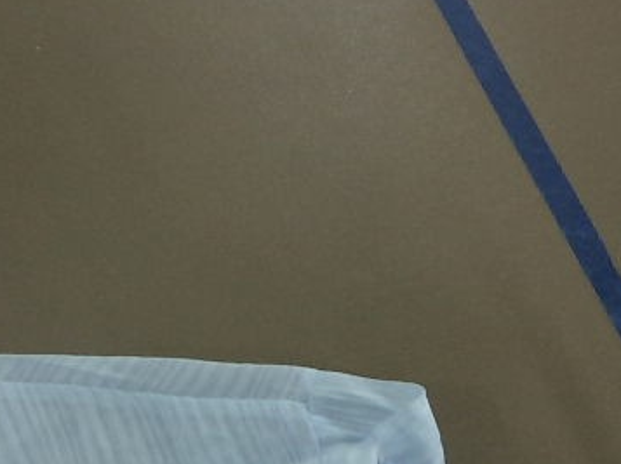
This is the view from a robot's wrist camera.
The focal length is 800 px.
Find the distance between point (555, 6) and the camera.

Around 28.3cm

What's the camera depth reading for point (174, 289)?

Around 27.8cm

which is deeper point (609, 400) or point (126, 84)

Point (126, 84)

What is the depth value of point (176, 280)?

Around 27.8cm

